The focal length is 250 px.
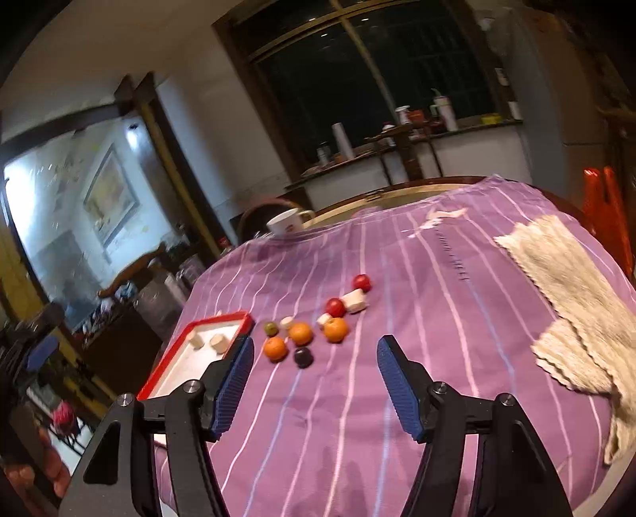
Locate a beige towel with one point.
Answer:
(572,302)

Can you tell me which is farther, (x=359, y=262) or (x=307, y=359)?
(x=359, y=262)

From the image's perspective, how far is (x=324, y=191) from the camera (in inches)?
69.22

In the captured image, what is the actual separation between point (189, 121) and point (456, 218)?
2184 mm

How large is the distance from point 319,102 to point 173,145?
1207mm

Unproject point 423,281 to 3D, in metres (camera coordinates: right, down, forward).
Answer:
(0.168, 0.012, 0.347)

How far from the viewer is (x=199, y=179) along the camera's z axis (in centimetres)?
193.3

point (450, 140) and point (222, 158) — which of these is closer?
point (450, 140)

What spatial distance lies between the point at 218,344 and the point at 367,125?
66.12 inches

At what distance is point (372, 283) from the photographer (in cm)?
40.7

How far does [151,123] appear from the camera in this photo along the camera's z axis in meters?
1.362

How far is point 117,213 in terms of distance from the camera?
7.381ft

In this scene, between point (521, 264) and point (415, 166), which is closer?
point (521, 264)

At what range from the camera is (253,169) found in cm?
179.9

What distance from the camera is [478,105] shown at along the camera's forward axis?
1.115 metres

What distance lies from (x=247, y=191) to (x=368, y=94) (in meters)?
1.238

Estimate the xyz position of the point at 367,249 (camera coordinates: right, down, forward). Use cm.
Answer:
(11.5, -5.2, 51.7)

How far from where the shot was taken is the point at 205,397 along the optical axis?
0.071 m
